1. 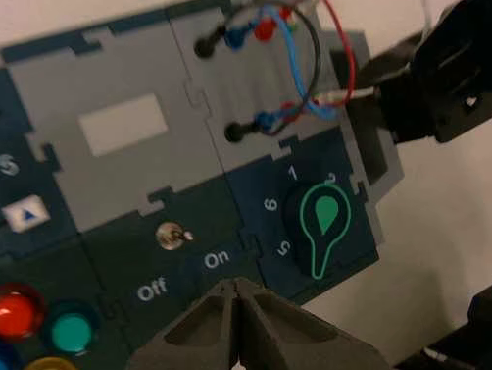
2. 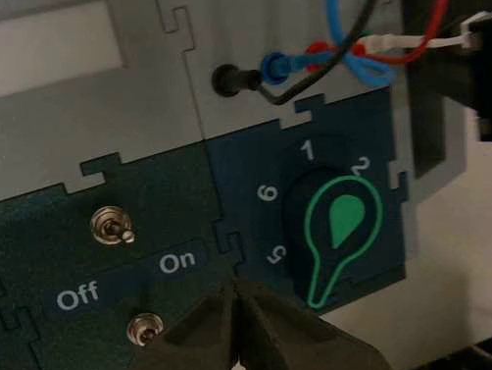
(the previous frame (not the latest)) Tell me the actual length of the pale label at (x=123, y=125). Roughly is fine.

Best guess, 0.05m.

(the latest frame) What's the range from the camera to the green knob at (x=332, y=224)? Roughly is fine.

About 0.19m from the camera.

